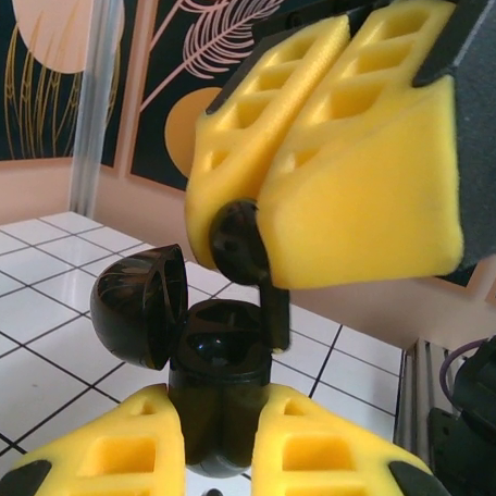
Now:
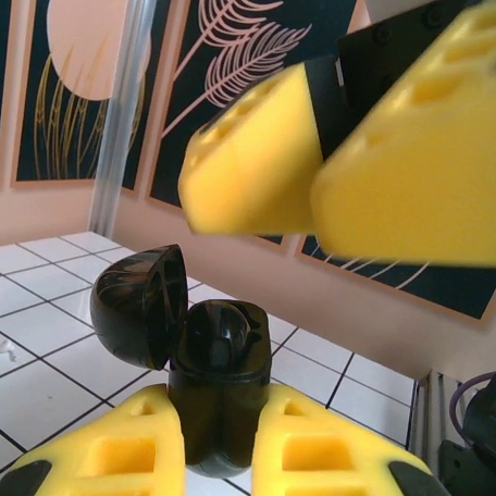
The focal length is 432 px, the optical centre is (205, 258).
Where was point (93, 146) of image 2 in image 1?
[68, 122]
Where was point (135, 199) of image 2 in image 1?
[115, 176]
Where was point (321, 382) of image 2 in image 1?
[310, 356]
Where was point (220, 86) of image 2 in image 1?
[199, 55]
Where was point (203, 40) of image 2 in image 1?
[180, 6]
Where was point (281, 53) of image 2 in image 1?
[261, 19]
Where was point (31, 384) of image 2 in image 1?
[14, 373]
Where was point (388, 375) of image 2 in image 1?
[376, 346]
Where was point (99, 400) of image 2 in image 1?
[86, 386]
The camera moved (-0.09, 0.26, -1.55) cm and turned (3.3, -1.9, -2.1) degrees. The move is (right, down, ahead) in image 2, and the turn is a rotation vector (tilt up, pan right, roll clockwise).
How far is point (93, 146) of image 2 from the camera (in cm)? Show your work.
Match in image 1: (68, 122)
Lens distortion: small
With the camera's turn undone = (68, 122) rotated by (-3.3, 1.9, 2.1) degrees = (90, 146)
Shift in x = 90 − 93 = -3 px, too small to triangulate
Estimated depth ≈ 90.0 cm
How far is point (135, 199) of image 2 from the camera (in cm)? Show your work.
Match in image 1: (115, 176)
Lens distortion: small
With the camera's turn undone = (115, 176) rotated by (-3.3, 1.9, 2.1) degrees = (133, 199)
Shift in x = 133 − 135 = -2 px, too small to triangulate
Estimated depth ≈ 95.1 cm
